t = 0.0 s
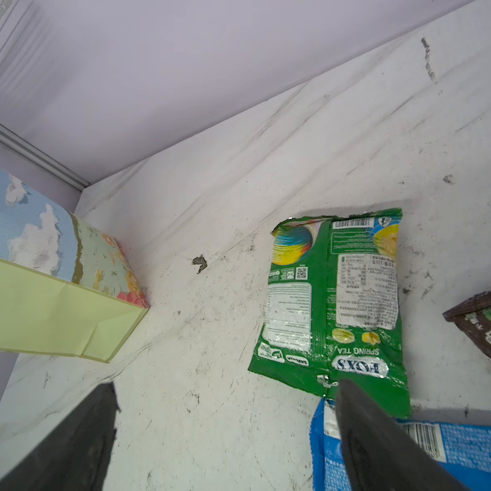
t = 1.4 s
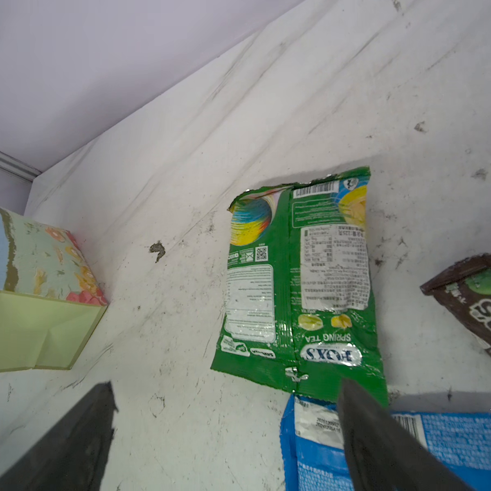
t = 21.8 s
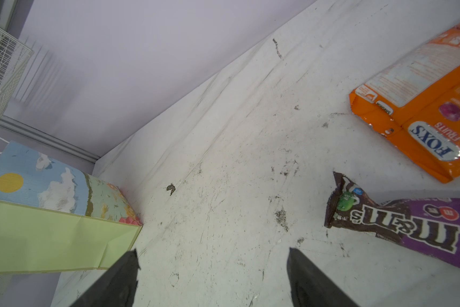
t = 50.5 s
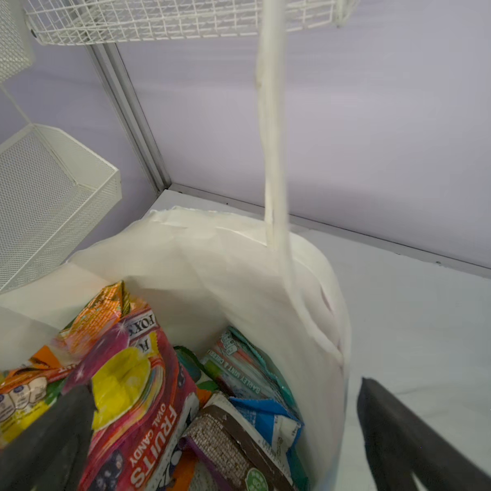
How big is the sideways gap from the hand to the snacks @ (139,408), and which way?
left 4.9 cm
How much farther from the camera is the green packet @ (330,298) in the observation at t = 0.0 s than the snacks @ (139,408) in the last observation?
7.9 cm
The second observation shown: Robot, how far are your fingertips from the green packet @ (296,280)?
13.4 cm
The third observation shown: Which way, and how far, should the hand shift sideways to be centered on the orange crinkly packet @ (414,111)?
right 21.6 cm
